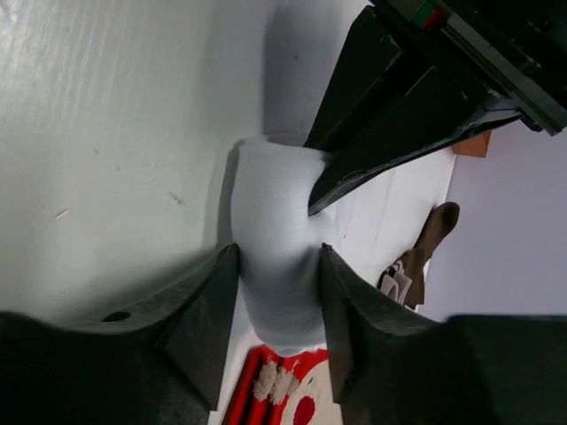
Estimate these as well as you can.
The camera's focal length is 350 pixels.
the spot at pixel column 463, row 117 distance to camera (inches)	4.1
depth of the spot at pixel column 192, row 226 (inches)	5.5
the spot at pixel column 162, row 282 depth (from camera) (inches)	5.2
dist the spot at pixel column 192, row 226 to the spot at pixel column 294, row 299 (inches)	2.1
the spot at pixel column 294, row 299 depth estimate (inches)	5.9
the spot at pixel column 41, row 214 distance from viewpoint (inches)	3.7
